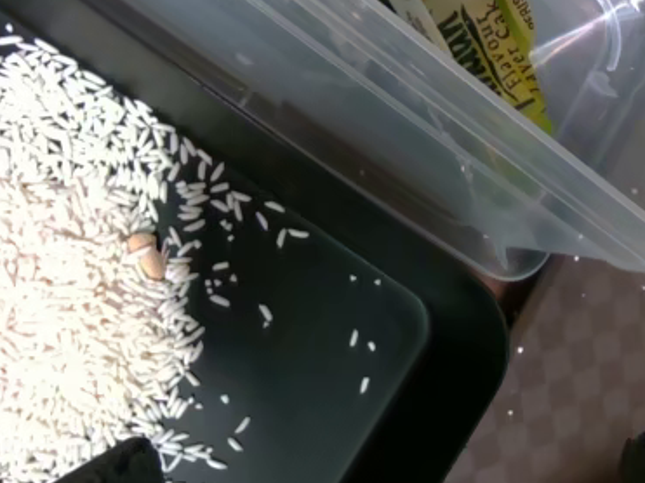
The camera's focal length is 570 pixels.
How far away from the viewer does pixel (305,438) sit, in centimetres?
Estimated at 19.7 centimetres.

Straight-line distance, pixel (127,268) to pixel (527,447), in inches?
approx 6.4 inches

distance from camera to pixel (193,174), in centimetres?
It's roughly 18.8 centimetres from the lens.

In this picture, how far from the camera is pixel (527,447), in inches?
Somewhere near 8.4 inches.

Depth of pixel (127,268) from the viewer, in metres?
It's about 0.184 metres away.

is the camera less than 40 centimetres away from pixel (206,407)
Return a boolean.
True

